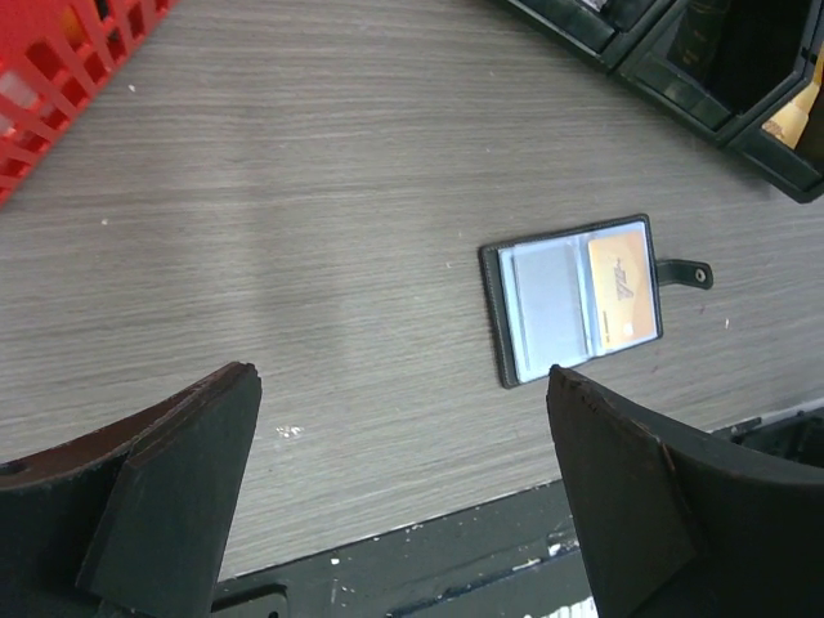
Question: If x were measured rightward from the left edge, which of the golden-yellow credit card seen at (619, 260) and the image centre would have the higher x, the centre or the object?
Answer: the object

Question: Turn this picture through a full turn: is the card holder seen at (571, 292) then on the right or left of it?
Answer: right

